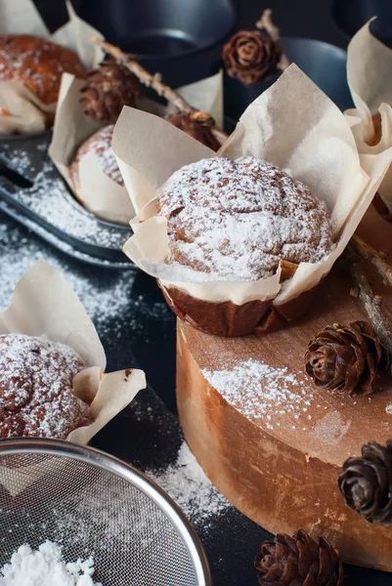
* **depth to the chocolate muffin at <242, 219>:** 17.2in
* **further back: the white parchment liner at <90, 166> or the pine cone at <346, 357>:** The white parchment liner
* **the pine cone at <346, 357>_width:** 1.2in
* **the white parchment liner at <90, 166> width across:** 3.6in
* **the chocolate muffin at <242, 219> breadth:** 2.6in
